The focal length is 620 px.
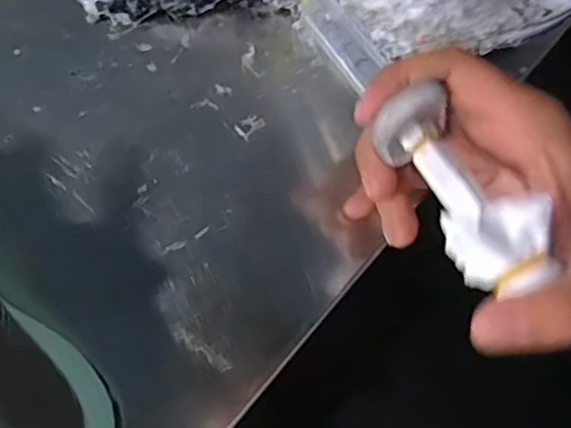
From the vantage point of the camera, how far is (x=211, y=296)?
11.63 inches

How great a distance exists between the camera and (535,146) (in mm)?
235

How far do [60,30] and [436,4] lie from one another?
0.183 m

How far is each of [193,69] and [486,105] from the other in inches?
5.73

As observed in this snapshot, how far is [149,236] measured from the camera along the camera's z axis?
0.294 meters

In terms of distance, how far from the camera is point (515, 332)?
20.9cm

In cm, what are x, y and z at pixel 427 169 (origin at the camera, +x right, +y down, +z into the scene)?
(5.1, -1.7, 24.2)

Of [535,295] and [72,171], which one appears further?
[72,171]

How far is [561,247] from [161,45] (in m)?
0.205

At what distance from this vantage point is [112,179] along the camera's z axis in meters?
0.297

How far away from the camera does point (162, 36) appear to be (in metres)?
0.316

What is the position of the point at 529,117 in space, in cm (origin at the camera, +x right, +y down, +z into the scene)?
(8.3, -3.4, 23.4)

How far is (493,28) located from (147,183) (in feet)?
0.579

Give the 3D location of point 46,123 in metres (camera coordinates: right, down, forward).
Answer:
(-0.121, -0.046, 0.298)

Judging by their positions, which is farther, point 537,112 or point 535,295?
point 537,112

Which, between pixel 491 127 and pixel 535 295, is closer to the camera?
pixel 535 295

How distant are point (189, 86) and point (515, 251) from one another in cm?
17.5

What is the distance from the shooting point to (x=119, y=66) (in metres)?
0.309

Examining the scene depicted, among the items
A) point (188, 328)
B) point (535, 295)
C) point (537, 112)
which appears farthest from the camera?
point (188, 328)

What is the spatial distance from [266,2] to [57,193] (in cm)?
14.6

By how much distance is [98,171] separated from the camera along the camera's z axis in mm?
297

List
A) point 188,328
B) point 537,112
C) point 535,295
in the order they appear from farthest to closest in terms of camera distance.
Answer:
point 188,328 > point 537,112 > point 535,295

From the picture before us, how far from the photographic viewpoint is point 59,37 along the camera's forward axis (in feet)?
1.009
